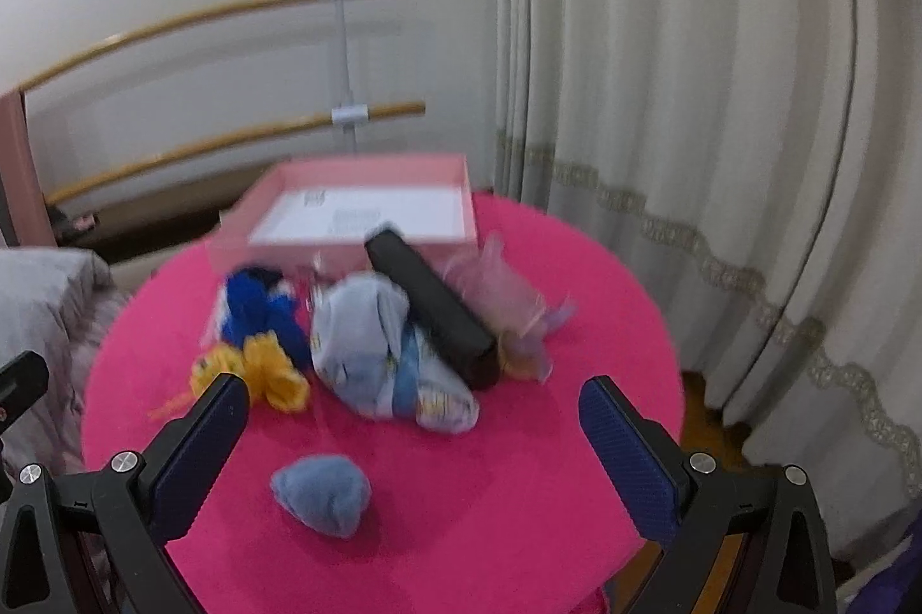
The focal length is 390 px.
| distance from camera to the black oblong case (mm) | 282 |
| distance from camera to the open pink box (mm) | 549 |
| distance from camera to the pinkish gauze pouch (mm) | 274 |
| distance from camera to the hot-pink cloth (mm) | 191 |
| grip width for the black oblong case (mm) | 39 |
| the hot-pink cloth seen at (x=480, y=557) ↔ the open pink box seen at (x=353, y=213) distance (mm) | 456 |
